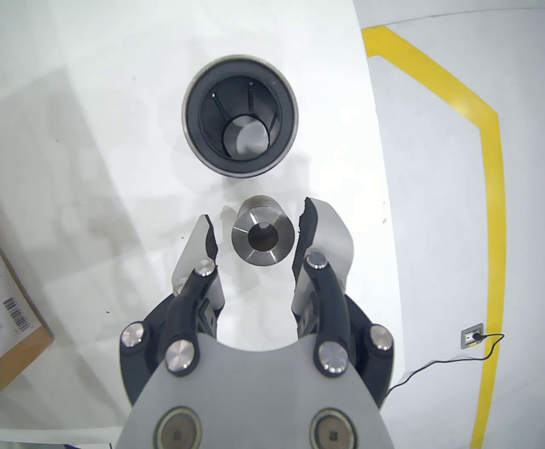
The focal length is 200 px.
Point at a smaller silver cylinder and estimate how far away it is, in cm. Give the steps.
Location: (262, 234)
Opposite edges: (235, 250), (285, 214)
Span in the image = sqrt((285 - 235)^2 + (250 - 214)^2) = 62 px
Real span: about 3.7 cm
Distance from the camera = focal length * real span / span in the image = 200 * 3.7 / 62 = 11.9 cm
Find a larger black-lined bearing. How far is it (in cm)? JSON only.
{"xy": [239, 108], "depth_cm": 12.8}
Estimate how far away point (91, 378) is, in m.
0.204
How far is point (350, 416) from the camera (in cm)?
4.6
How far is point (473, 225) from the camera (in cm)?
78.1
